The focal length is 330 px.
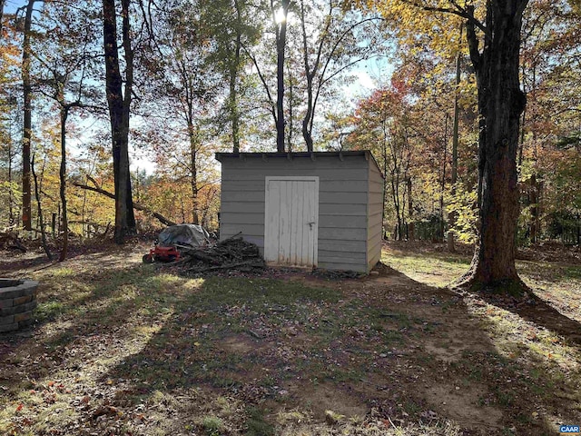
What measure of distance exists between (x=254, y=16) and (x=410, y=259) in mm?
10311

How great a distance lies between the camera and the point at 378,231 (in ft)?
28.8

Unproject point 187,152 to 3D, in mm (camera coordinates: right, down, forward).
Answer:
(-4837, -3090, 15672)

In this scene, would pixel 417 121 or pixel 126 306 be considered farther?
pixel 417 121

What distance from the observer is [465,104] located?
24.7 ft

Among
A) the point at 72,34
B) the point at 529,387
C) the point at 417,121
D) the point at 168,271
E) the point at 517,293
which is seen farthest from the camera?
the point at 417,121

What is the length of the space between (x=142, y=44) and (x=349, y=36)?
7.48m

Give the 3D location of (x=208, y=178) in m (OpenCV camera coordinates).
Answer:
(-4.11, -1.97, 16.69)

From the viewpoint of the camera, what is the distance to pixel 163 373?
293 centimetres

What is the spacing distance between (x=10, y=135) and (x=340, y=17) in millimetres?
14284

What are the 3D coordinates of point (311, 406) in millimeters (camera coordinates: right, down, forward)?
(161, 1424, 2523)

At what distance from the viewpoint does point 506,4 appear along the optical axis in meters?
5.02

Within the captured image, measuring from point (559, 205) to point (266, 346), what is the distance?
11.5 metres

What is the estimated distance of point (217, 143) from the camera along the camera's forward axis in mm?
15938

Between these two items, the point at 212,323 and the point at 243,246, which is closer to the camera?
the point at 212,323

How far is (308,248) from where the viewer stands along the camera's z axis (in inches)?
287

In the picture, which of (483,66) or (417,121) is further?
(417,121)

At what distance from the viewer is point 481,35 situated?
311 inches

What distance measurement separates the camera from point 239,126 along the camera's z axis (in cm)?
1364

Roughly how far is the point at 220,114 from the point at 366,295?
32.5ft

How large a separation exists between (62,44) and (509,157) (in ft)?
33.8

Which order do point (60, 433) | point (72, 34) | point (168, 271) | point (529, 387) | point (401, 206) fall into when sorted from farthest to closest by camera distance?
point (401, 206)
point (72, 34)
point (168, 271)
point (529, 387)
point (60, 433)

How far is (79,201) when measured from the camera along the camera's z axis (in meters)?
14.8
